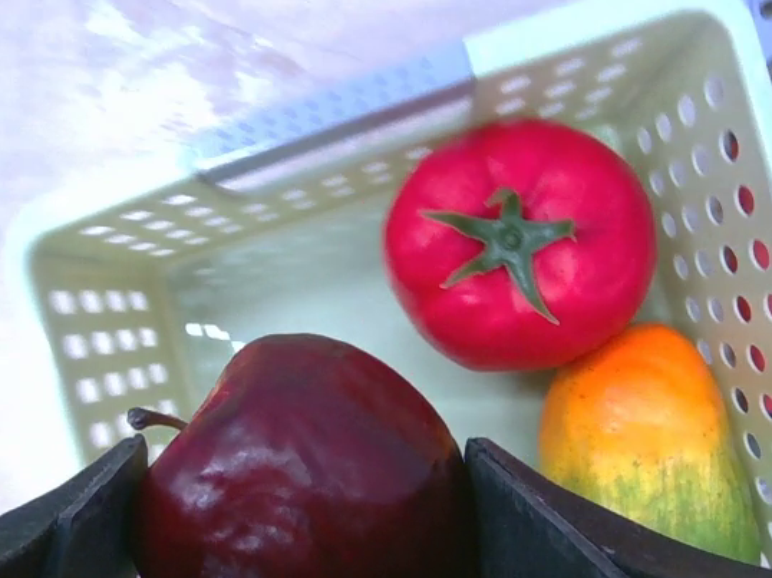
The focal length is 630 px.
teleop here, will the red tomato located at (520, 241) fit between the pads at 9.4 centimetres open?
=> yes
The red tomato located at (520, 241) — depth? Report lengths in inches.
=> 6.8
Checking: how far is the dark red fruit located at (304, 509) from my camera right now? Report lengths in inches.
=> 4.1
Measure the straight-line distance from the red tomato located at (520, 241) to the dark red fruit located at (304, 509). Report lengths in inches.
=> 4.2
